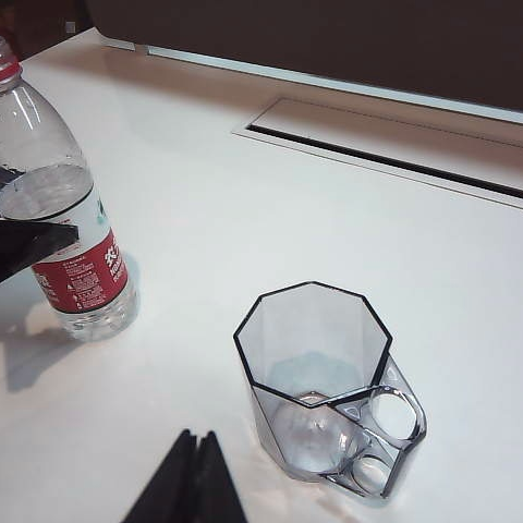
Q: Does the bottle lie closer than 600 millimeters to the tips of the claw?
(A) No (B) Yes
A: B
